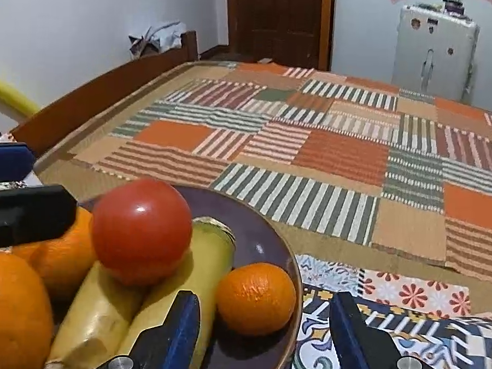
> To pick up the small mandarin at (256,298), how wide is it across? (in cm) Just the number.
3.7
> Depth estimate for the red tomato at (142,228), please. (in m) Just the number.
0.137
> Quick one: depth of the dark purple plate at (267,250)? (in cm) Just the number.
20.3
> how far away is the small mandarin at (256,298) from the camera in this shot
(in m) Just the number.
0.147
